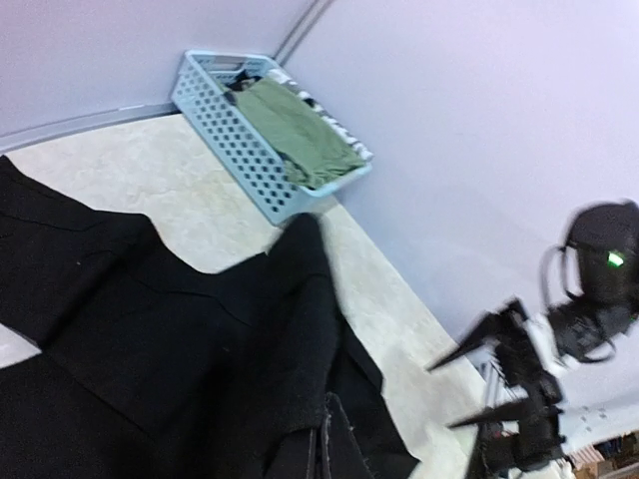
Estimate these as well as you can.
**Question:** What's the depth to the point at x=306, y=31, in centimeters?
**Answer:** 55.5 centimeters

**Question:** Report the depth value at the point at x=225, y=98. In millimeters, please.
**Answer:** 410 millimeters

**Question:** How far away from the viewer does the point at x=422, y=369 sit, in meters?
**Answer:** 0.475 meters

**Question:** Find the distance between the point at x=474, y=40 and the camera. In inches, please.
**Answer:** 16.7 inches

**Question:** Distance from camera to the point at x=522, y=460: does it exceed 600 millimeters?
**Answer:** no

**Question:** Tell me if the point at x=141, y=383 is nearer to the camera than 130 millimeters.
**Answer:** no

